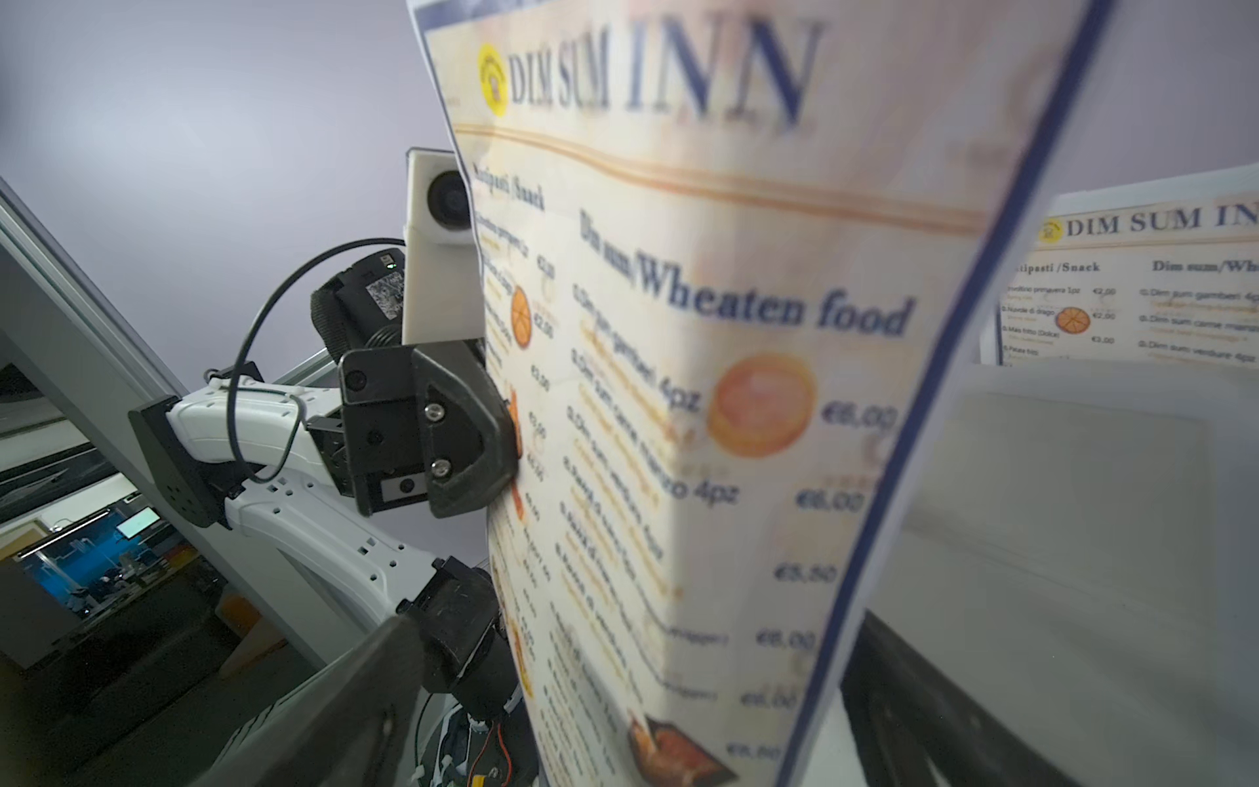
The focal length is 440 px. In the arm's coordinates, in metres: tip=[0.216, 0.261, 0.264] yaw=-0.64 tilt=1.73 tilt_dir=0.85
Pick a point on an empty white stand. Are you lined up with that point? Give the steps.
Empty white stand: pixel (1090, 545)
Going straight down, the gripper lands at: (624, 636)
Offset right in the picture ≈ 0.130 m
Offset up in the picture ≈ 0.050 m
Picture right, in the arm's axes = (cos(yaw), sin(yaw)) = (cos(-0.64), sin(-0.64)) = (0.802, -0.597)
Picture up, in the arm's axes = (-sin(yaw), cos(yaw)) = (0.597, 0.802)
Move = offset right × picture right + offset up × picture up = 0.130 × (0.802, -0.597) + 0.050 × (0.597, 0.802) = (0.134, -0.038) m
Target = tip + move = (0.216, 0.261) + (0.134, -0.038) = (0.350, 0.223) m
Distance to move = √(0.134² + (-0.038)²) = 0.139 m
Lined up (within 0.02 m)? 0.139 ≥ 0.02, so no
